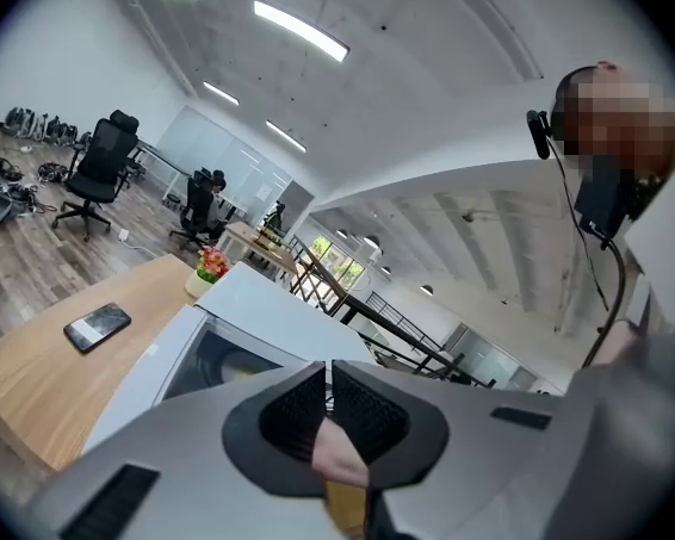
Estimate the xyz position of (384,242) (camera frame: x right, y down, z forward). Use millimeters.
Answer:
(1731, -1004, 6486)

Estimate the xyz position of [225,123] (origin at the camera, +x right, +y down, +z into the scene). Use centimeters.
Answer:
(-295.0, -399.0, 354.0)

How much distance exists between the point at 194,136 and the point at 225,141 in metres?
0.91

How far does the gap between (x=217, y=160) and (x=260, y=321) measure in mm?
5632

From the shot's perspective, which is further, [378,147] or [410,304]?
[410,304]

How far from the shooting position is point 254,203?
4573 millimetres

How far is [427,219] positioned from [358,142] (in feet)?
8.02

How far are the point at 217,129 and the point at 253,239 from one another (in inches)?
175.97

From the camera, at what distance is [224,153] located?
3.87 metres

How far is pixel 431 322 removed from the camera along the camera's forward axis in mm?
5730

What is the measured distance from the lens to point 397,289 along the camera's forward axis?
632.5 centimetres

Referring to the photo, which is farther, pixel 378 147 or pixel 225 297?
pixel 378 147

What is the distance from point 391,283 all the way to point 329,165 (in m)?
4.47

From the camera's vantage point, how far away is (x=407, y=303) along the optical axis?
6134 millimetres

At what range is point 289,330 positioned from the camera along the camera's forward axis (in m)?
0.32

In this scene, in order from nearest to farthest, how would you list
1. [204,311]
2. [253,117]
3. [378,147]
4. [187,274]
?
[204,311] < [187,274] < [378,147] < [253,117]

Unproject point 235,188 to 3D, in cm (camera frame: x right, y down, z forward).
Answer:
(-277.5, -224.2, 426.4)

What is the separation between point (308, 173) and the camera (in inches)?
189.24

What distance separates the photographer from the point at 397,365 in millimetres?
1623

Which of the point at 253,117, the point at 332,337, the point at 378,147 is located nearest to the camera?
the point at 332,337

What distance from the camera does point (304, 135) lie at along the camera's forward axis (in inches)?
167.57

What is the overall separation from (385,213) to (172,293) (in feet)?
18.19

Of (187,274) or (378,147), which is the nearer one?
(187,274)
